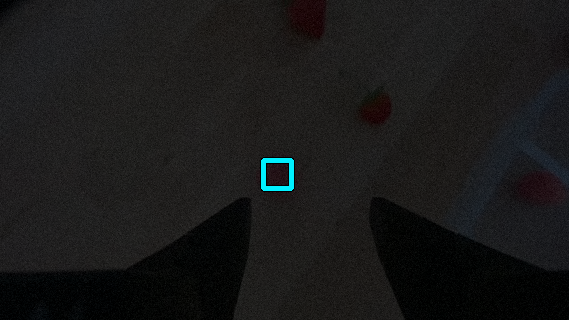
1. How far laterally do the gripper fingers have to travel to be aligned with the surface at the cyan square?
left by 1.7 cm
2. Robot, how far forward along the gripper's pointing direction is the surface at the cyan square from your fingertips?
9.2 cm
